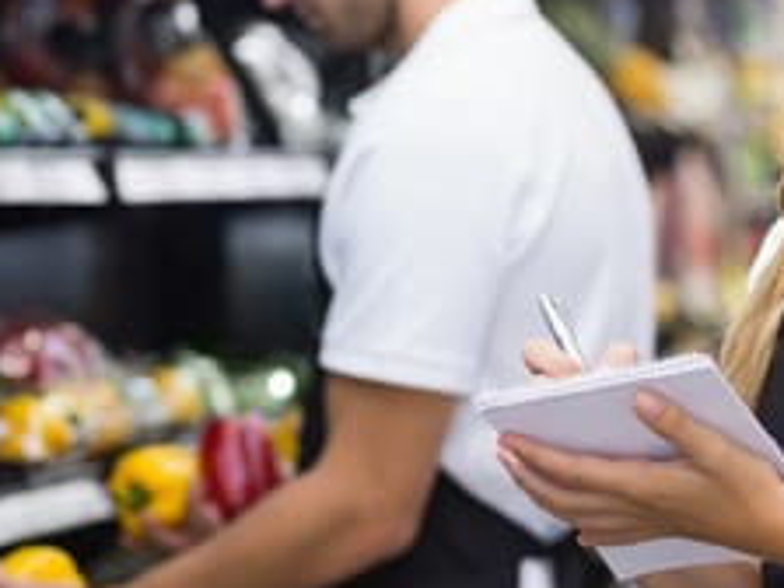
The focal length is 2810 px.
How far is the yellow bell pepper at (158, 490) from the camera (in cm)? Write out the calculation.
Edge pixels: (143, 445), (142, 536)
Physical span ≈ 10.4 cm
Span in the image = √((143 − 142)² + (536 − 445)²) = 91 px
Distance = focal length × physical span / span in the image = 2810 × 10.4 / 91 = 321.1 cm
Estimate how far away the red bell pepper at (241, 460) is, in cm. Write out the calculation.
Edge pixels: (227, 415), (227, 521)
Physical span ≈ 12.2 cm
Span in the image = 521 − 415 = 106 px
Distance = focal length × physical span / span in the image = 2810 × 12.2 / 106 = 323.4 cm
